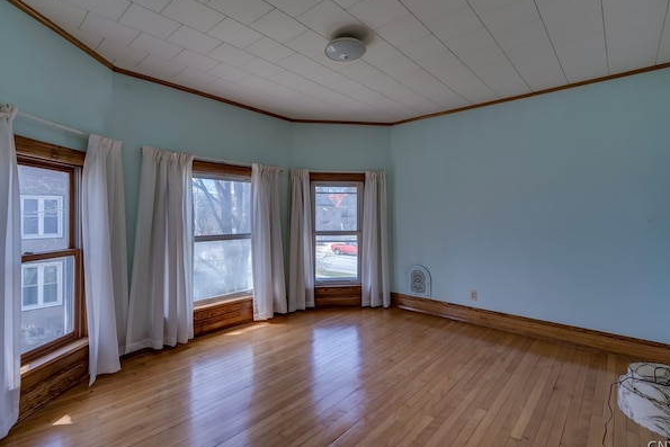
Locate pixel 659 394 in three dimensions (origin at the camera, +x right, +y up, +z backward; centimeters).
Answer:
(123, -65, -128)

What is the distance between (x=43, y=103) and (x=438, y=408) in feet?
11.3

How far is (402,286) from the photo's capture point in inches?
185

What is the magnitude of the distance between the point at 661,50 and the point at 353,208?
3.39m

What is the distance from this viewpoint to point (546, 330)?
355 centimetres

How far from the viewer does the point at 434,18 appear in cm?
222

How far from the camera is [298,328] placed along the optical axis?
153 inches

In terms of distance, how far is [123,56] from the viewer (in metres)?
2.73

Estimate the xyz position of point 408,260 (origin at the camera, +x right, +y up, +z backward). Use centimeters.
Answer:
(102, -51, -464)

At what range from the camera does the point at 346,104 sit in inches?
154

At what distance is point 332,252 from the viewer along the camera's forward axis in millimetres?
4752

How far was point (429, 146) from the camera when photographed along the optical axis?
4.40 m

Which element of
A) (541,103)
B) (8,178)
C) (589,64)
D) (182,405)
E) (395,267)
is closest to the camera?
(8,178)

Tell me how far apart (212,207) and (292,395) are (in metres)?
2.23

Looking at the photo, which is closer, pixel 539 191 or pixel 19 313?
pixel 19 313

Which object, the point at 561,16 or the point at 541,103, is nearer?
the point at 561,16

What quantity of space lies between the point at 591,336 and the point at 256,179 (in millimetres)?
3902

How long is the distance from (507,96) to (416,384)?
3.15m

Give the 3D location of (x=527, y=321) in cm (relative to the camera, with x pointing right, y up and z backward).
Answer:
(211, -107, -367)

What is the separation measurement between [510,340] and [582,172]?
185cm

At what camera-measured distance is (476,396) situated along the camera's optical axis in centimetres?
245

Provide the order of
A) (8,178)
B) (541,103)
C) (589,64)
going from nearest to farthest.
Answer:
(8,178) < (589,64) < (541,103)

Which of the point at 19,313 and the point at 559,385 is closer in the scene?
the point at 19,313
